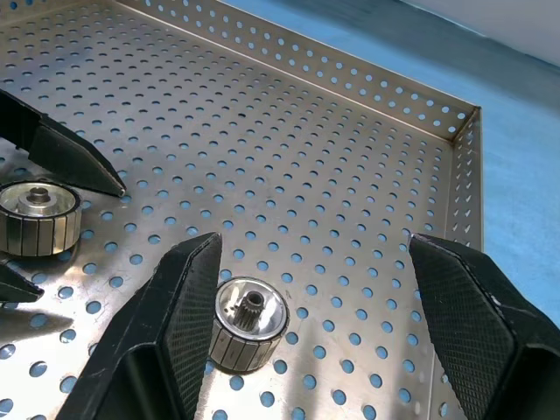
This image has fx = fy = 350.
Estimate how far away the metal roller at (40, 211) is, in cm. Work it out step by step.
Actual span: about 3.5 cm
Edge pixels: (40, 182), (40, 255)
Span in pixels = 255 - 182 = 73 px
Depth = focal length * actual span / span in pixels = 350 * 3.5 / 73 = 16.8 cm
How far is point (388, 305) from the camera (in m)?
0.192
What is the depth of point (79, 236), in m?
0.177
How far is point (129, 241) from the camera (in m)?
0.183
